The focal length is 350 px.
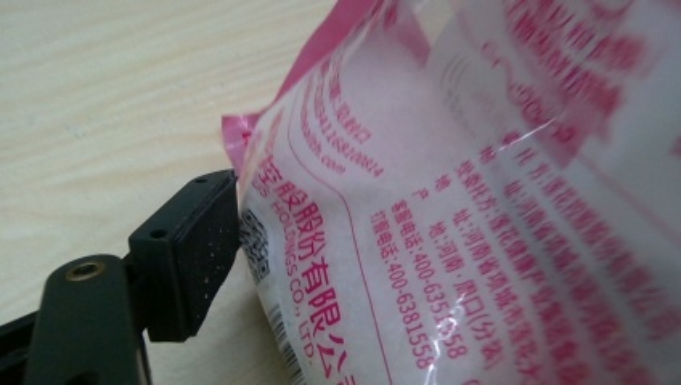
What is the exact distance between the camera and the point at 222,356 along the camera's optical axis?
0.342ft

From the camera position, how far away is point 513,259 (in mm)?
53

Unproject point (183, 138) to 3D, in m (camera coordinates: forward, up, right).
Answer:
(0.153, 0.024, -0.069)

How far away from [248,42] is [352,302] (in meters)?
0.183

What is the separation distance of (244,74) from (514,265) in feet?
0.556

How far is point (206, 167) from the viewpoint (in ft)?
0.476

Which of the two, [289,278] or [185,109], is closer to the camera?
[289,278]

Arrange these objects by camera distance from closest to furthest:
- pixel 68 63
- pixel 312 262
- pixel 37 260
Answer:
1. pixel 312 262
2. pixel 37 260
3. pixel 68 63

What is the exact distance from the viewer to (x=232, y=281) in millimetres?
118

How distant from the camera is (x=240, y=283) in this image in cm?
11.8

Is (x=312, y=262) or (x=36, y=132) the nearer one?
(x=312, y=262)

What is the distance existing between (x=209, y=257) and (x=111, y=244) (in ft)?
0.227

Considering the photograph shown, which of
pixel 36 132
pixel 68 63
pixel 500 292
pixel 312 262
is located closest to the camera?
pixel 500 292

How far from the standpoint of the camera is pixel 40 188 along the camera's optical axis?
13.1 centimetres

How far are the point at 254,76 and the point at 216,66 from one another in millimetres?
22

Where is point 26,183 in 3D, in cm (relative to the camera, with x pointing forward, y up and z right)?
(13.2, 0.4, -12.0)

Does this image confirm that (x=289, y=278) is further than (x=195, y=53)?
No

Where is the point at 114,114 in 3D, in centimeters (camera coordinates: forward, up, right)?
(15.7, 3.6, -10.3)

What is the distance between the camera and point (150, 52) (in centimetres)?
18.7

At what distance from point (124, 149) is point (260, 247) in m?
0.098

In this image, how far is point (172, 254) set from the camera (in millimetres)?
65

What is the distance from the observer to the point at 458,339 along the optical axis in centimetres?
5.3

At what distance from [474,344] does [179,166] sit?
0.131 metres
